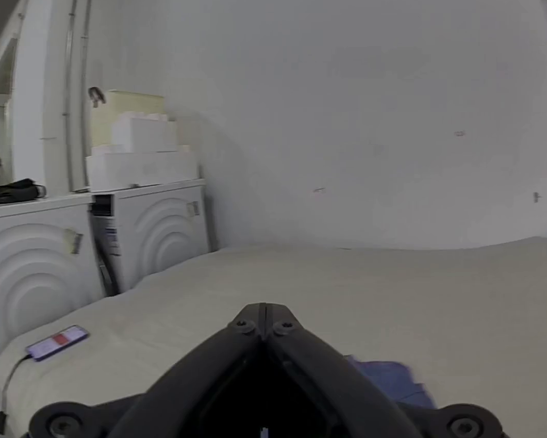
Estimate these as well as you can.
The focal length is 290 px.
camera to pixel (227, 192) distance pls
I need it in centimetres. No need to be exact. 158 centimetres
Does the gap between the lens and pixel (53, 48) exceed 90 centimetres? yep
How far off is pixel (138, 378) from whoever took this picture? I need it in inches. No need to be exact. 19 inches
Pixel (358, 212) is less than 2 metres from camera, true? yep
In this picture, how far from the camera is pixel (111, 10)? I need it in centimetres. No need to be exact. 163 centimetres
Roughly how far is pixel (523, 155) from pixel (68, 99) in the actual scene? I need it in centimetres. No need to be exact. 252 centimetres
